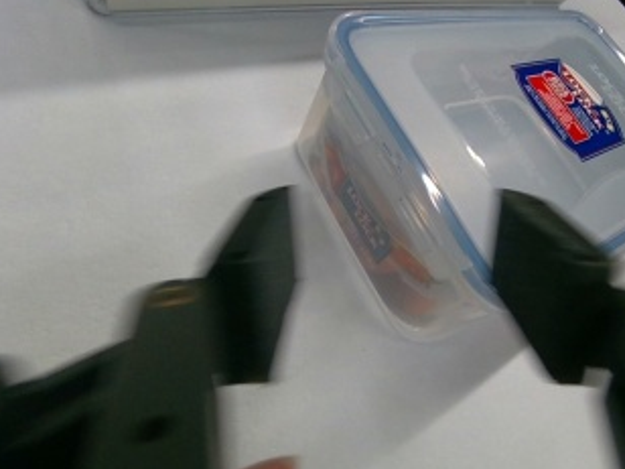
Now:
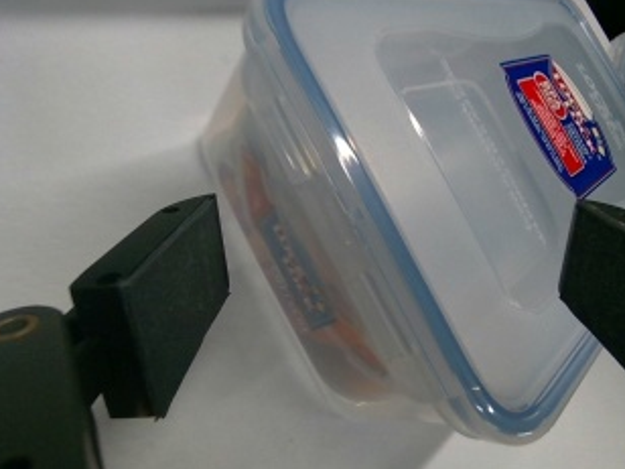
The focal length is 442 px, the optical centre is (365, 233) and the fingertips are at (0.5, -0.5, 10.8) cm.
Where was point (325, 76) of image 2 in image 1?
[376, 78]
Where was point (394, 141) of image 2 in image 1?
[424, 114]
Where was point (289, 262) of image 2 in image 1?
[359, 214]
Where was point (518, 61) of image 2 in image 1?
[528, 64]
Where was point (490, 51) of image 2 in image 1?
[504, 60]
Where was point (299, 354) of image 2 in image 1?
[370, 290]
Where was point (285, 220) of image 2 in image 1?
[355, 181]
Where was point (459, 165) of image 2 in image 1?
[477, 138]
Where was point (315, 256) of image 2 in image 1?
[377, 202]
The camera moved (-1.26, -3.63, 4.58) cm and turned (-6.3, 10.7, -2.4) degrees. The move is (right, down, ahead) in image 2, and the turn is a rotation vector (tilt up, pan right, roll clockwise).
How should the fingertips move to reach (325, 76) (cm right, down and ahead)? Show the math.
In image 1: (376, 78)
Lens distortion: small
Without the rotation = (376, 78) rotated by (6.3, -10.7, 2.4) degrees = (299, 18)
Parallax in y = 18 − 76 = -58 px
Pixels from centre = 18 − 233 = -215 px
Depth = (focal length × move down − pixels from centre × move ahead) / parallax = (442 × (-3.63) − (-215) × 4.58) / (-58) = (-1604.46 − (-984.7)) / (-58) = -619.76 / (-58) = 10.7 cm
Right of the camera = (x − centre x) × depth / focal length = (325 − 365) × 10.7 / 442 = -1.0 cm
Down from the camera = (y − centre y) × depth / focal length = (76 − 233) × 10.7 / 442 = -3.8 cm
Offset = (right, down, depth) − fingertips = (-1.0, -3.8, 10.7) − (0.5, -0.5, 10.8) = (-1.5, -3.3, -0.1) cm
Between the fingers? no
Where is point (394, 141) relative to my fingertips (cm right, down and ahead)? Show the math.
In image 1: (424, 114)
Lens distortion: small
Without the rotation = (424, 114) rotated by (6.3, -10.7, 2.4) degrees = (348, 62)
Parallax in y = 62 − 141 = -79 px
Pixels from centre = 62 − 233 = -171 px
Depth = (focal length × move down − pixels from centre × move ahead) / parallax = (442 × (-3.63) − (-171) × 4.58) / (-79) = (-1604.46 − (-783.18)) / (-79) = -821.28 / (-79) = 10.4 cm
Right of the camera = (x − centre x) × depth / focal length = (394 − 365) × 10.4 / 442 = 0.7 cm
Down from the camera = (y − centre y) × depth / focal length = (141 − 233) × 10.4 / 442 = -2.2 cm
Offset = (right, down, depth) − fingertips = (0.7, -2.2, 10.4) − (0.5, -0.5, 10.8) = (0.2, -1.7, -0.4) cm
Between the fingers? maybe
